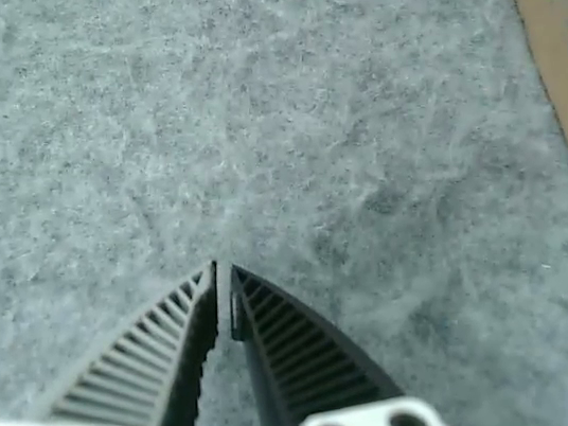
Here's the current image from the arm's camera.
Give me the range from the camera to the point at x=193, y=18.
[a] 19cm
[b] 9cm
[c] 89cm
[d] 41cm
[a] 19cm
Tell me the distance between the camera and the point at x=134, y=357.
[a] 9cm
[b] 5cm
[a] 9cm
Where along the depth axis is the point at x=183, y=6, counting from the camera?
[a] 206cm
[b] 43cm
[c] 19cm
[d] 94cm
[c] 19cm
